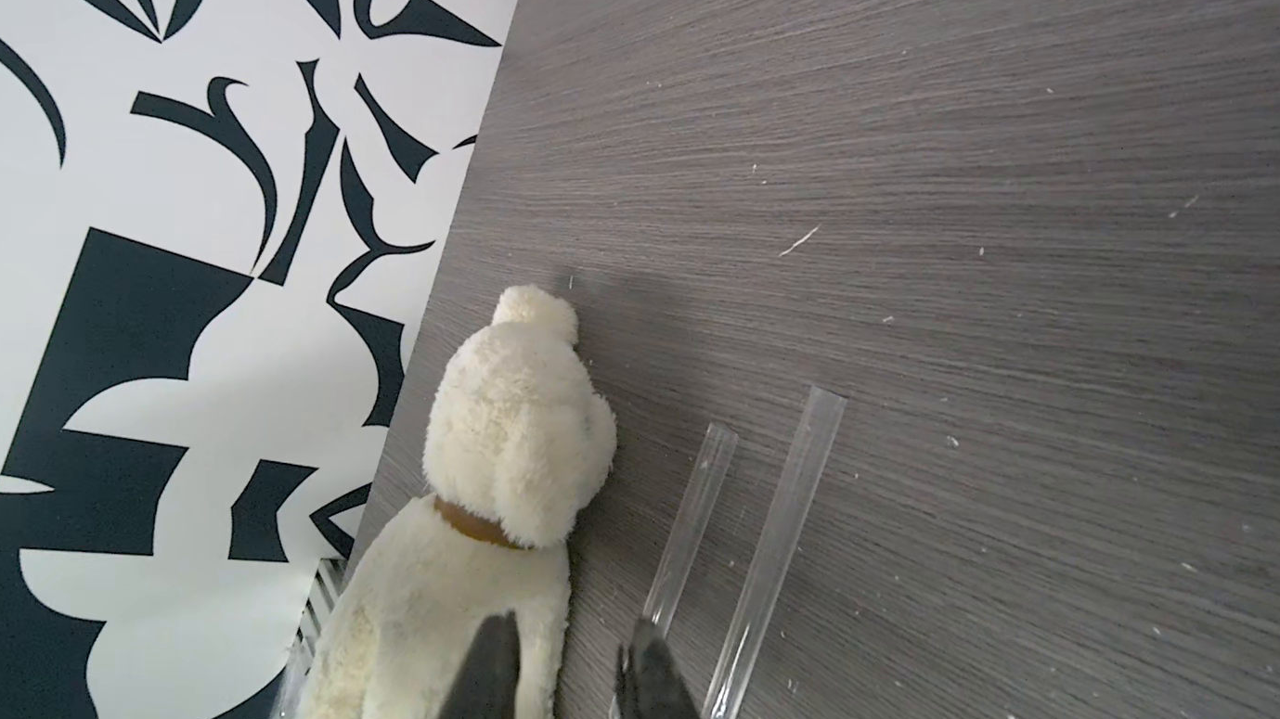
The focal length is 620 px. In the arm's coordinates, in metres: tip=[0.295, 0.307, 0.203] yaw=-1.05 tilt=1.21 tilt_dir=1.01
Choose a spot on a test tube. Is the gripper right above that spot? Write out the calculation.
Test tube: pixel (821, 418)
Going straight down, the gripper lands at: (1054, 660)
Gap right in the image ≈ -0.063 m
Gap up in the image ≈ 0.088 m
Image right, in the arm's axes = (cos(yaw), sin(yaw)) = (cos(-1.05), sin(-1.05)) = (0.498, -0.867)
Image up, in the arm's axes = (-sin(yaw), cos(yaw)) = (0.867, 0.498)
Move = gap right * image right + gap up * image up = -0.063 * (0.498, -0.867) + 0.088 * (0.867, 0.498) = (0.045, 0.098) m
Target = tip + move = (0.295, 0.307) + (0.045, 0.098) = (0.340, 0.405) m
Length of the move = sqrt(0.045^2 + 0.098^2) = 0.108 m
Lined up (within 0.02 m)? 0.108 >= 0.02, so no
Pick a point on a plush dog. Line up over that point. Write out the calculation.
Plush dog: pixel (468, 558)
Going straight down, the gripper lands at: (1054, 660)
Gap right in the image ≈ -0.222 m
Gap up in the image ≈ 0.041 m
Image right, in the arm's axes = (cos(yaw), sin(yaw)) = (cos(-1.05), sin(-1.05)) = (0.498, -0.867)
Image up, in the arm's axes = (-sin(yaw), cos(yaw)) = (0.867, 0.498)
Move = gap right * image right + gap up * image up = -0.222 * (0.498, -0.867) + 0.041 * (0.867, 0.498) = (-0.075, 0.213) m
Target = tip + move = (0.295, 0.307) + (-0.075, 0.213) = (0.220, 0.520) m
Length of the move = sqrt((-0.075)^2 + 0.213^2) = 0.226 m
Lined up before moving (within 0.02 m)? 0.226 >= 0.02, so no
